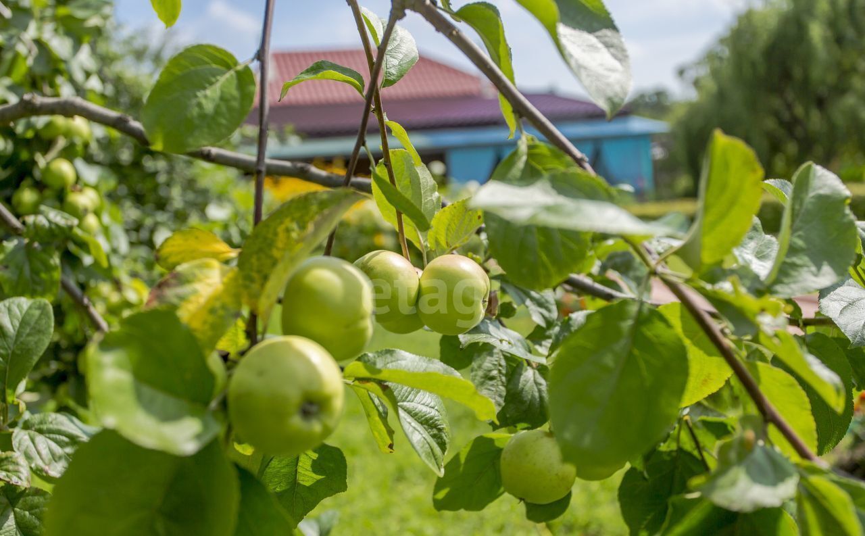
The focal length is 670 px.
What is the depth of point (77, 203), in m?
1.614
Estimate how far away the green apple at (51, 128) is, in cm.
172.4
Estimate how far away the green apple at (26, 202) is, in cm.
159.2
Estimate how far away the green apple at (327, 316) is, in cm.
41.7
